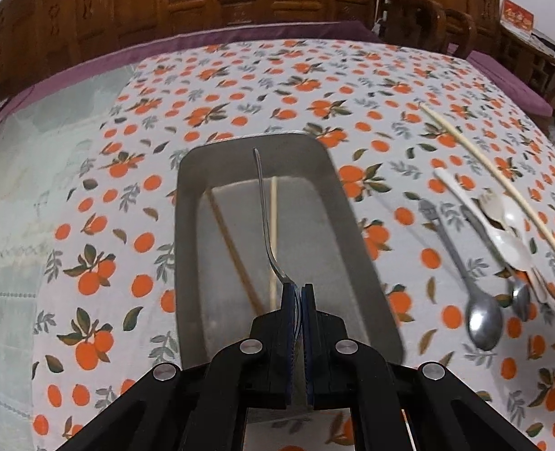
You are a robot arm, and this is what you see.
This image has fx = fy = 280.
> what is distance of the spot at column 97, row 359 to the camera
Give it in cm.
Around 17.2cm
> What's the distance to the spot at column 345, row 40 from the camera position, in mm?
Around 823mm
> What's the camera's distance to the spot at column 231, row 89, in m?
Around 0.382m
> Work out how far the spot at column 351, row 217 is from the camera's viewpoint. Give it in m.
Around 0.189m
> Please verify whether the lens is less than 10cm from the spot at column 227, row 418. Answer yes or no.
Yes
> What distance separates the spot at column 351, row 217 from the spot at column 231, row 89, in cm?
Around 30.3cm
